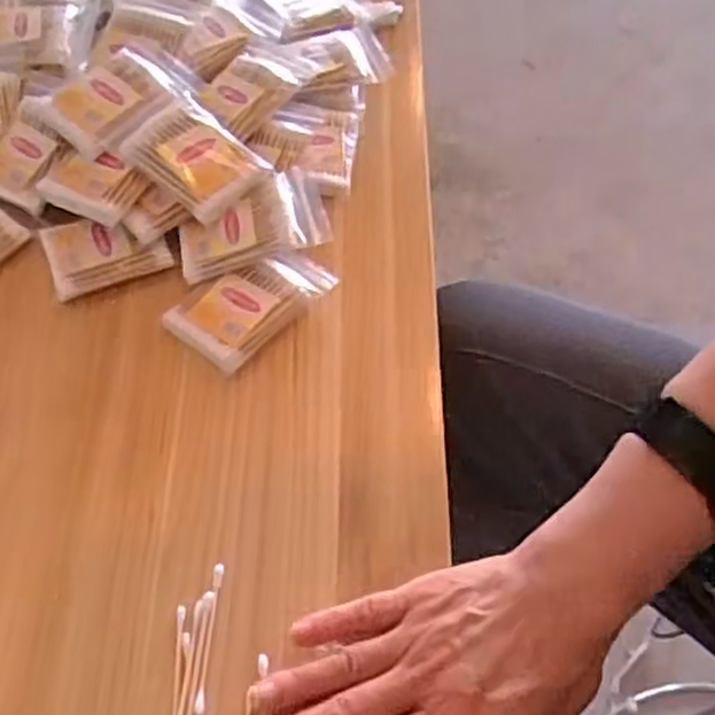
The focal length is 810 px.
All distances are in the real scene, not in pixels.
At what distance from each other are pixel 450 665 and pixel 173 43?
0.481 m

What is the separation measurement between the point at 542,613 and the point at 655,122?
1.335 metres

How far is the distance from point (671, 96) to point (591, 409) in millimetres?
1222

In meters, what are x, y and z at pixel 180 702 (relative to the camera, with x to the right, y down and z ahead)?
(-0.086, 0.169, 0.398)

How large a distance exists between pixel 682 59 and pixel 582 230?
0.498m

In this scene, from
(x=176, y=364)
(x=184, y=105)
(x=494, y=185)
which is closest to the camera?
(x=176, y=364)

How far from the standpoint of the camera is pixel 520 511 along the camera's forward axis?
24.04 inches

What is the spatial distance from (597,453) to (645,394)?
5.4cm

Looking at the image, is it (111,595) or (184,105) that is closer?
(111,595)

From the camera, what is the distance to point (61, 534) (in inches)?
17.68

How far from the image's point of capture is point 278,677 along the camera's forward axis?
391 millimetres

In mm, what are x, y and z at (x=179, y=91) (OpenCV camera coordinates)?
(-125, -188, 574)

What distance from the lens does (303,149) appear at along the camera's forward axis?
1.951ft

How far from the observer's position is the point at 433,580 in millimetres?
416

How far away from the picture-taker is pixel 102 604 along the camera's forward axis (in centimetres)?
43.3

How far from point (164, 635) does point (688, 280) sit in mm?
1148

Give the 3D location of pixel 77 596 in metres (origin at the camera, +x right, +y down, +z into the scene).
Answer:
(-0.149, 0.127, 0.435)

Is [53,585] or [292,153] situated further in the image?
[292,153]

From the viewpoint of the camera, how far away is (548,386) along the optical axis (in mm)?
530

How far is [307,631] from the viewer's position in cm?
40.5

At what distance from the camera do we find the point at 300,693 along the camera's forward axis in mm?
388

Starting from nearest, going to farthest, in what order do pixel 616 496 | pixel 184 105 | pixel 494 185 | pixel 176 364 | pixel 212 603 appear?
pixel 616 496, pixel 212 603, pixel 176 364, pixel 184 105, pixel 494 185
